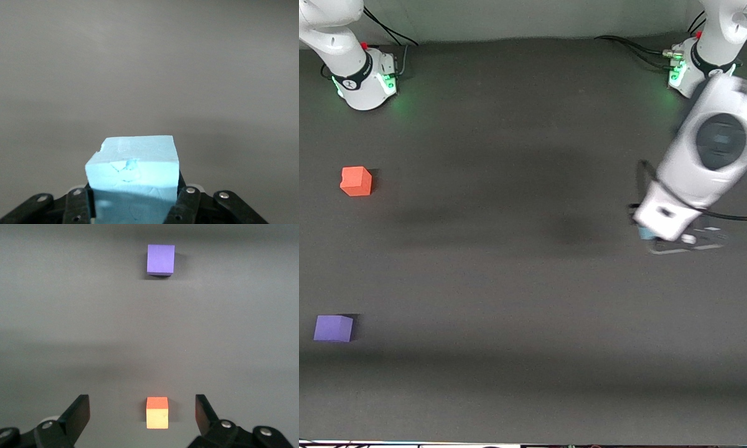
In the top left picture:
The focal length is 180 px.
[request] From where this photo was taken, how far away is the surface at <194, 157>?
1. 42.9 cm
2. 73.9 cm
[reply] 1.
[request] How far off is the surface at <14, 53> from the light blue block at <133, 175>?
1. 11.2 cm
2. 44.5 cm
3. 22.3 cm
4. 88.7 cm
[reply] 2.
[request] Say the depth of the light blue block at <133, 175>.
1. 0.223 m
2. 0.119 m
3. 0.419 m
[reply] 2.
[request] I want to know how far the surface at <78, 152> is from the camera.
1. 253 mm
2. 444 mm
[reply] 2.
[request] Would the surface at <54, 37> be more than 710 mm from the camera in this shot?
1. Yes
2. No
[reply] 2.
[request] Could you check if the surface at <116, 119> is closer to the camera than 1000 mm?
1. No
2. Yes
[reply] 2.
